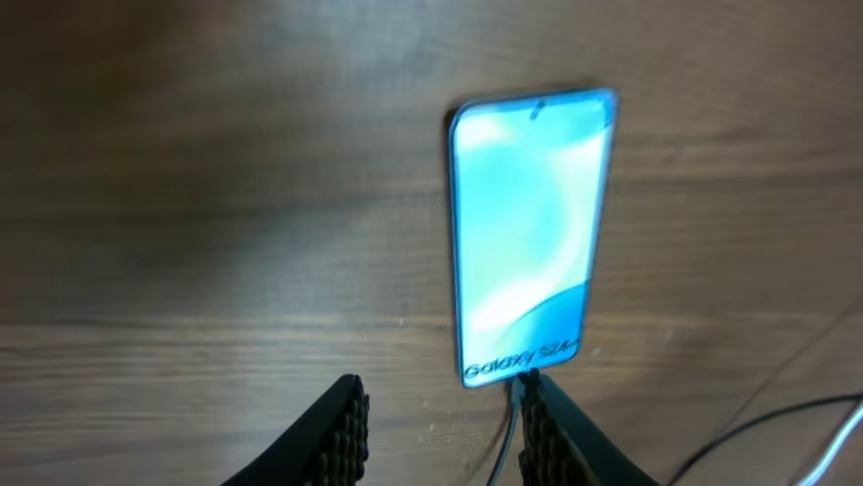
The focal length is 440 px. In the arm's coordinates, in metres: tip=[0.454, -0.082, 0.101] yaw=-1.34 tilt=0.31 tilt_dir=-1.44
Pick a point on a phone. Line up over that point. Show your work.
Phone: at (529, 141)
Where the gripper would land: (353, 211)
Offset right in the image ~ 0.073 m
Offset up in the image ~ 0.028 m
Image right, in the arm's axes = (cos(yaw), sin(yaw)) = (cos(-1.34), sin(-1.34)) = (0.229, -0.973)
Image up, in the arm's axes = (-sin(yaw), cos(yaw)) = (0.973, 0.229)
Move = offset right * image right + offset up * image up = 0.073 * (0.229, -0.973) + 0.028 * (0.973, 0.229) = (0.044, -0.065) m
New position = tip + move = (0.454, -0.082) + (0.044, -0.065) = (0.498, -0.147) m
Length of the move = sqrt(0.044**2 + (-0.065)**2) = 0.078 m
Lined up to begin with (within 0.02 m)? 0.078 >= 0.02, so no
